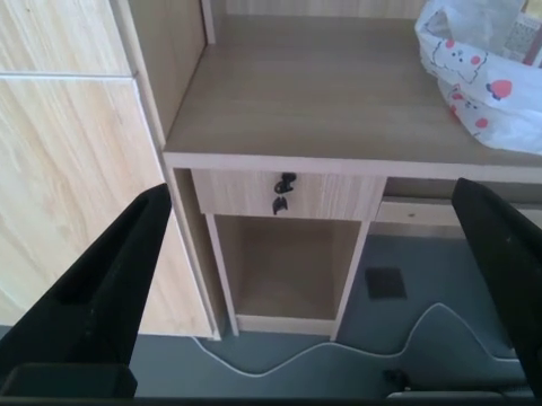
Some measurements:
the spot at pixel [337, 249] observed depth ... 944 millimeters
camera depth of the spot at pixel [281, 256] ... 1058 millimeters
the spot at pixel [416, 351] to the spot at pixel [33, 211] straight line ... 960 millimeters
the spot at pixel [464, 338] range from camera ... 1020 millimeters
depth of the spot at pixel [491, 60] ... 485 millimeters
